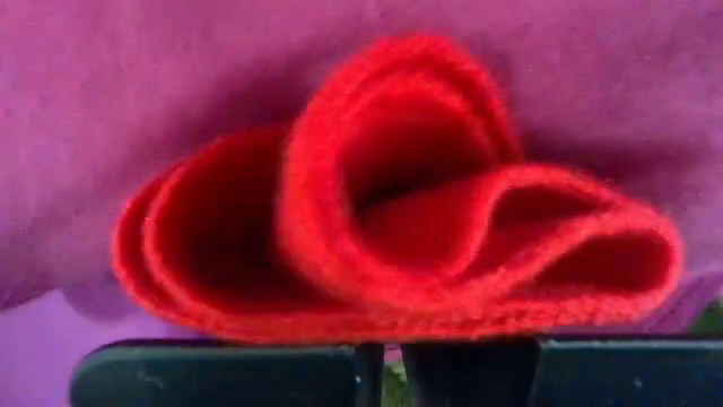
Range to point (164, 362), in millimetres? Roughly 35 millimetres.
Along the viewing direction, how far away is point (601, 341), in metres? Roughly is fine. Roughly 0.04 metres.
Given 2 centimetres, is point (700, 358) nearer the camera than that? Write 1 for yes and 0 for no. 0
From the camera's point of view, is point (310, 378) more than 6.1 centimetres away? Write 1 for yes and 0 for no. 0
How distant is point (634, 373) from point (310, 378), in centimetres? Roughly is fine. Roughly 3 centimetres.
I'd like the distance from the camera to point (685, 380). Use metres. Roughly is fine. Roughly 0.04 metres.
